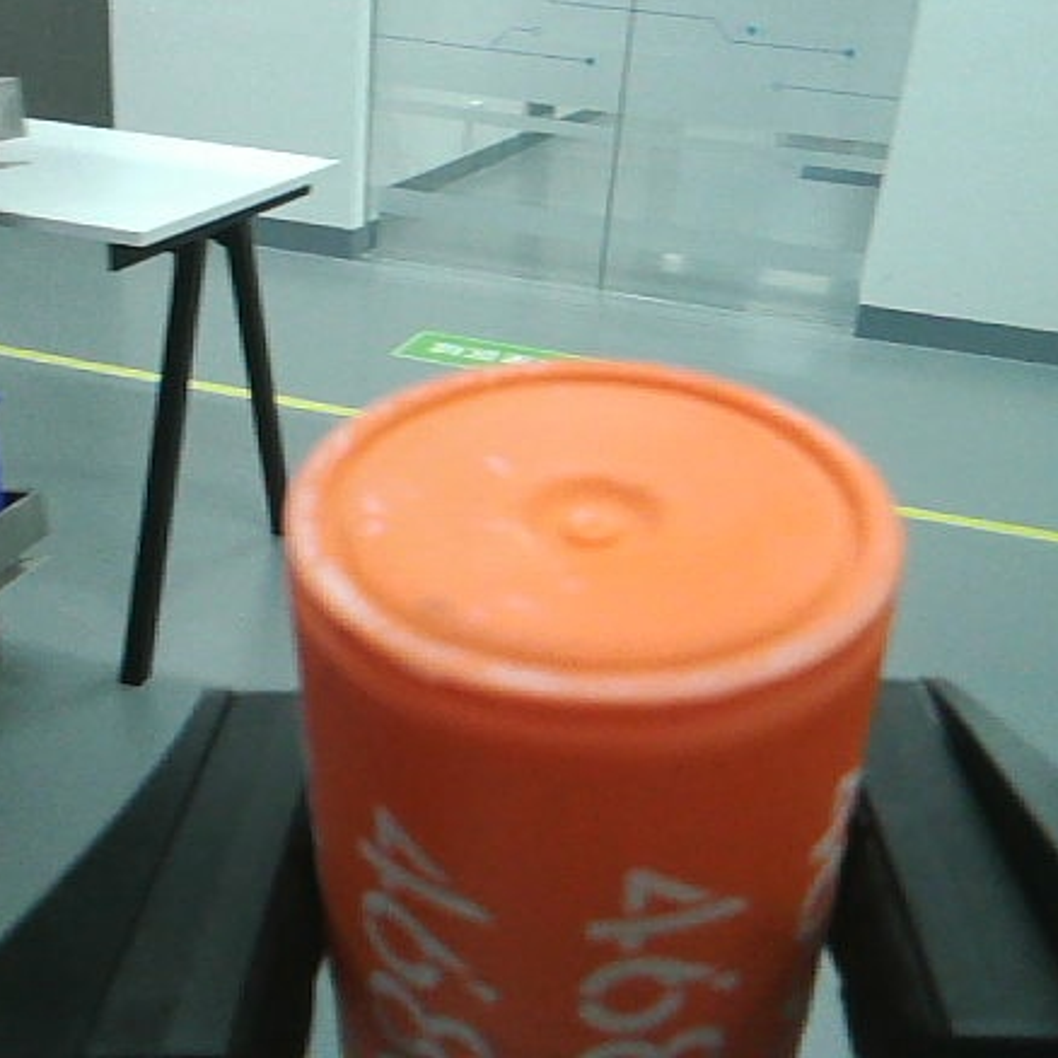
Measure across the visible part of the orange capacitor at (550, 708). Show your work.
True span ≈ 3.8 cm
Opposite edges: (305, 708), (873, 708)
Apparent span = 873 - 305 = 568 px
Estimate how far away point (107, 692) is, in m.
1.808
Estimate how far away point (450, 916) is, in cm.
7.9
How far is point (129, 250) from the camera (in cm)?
157.0
